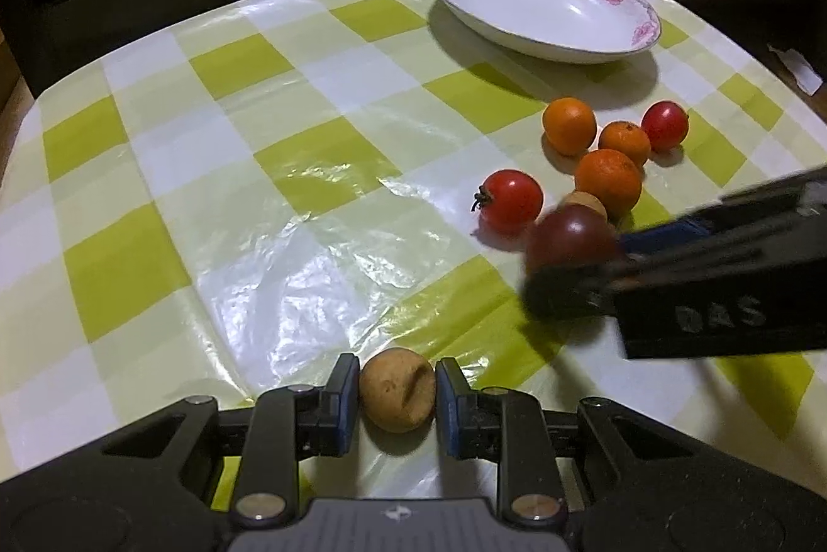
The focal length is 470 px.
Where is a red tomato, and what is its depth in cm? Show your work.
Location: (510, 201)
Endpoints: (485, 224), (532, 177)
Apparent size = sqrt((532 - 485)^2 + (224 - 177)^2) = 66 px
Real size ≈ 3.0 cm
Depth = focal length * real size / apparent size = 470 * 3.0 / 66 = 21.4 cm
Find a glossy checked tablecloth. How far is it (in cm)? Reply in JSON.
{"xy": [294, 212], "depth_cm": 20.9}
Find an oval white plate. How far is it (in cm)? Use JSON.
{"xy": [643, 33], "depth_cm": 28.8}
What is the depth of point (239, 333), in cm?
17.4
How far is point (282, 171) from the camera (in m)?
0.223
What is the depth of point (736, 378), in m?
0.171
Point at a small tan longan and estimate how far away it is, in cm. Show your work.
Location: (397, 389)
Endpoints: (397, 347), (397, 434)
Apparent size = 434 - 347 = 87 px
Real size ≈ 2.9 cm
Depth = focal length * real size / apparent size = 470 * 2.9 / 87 = 15.7 cm
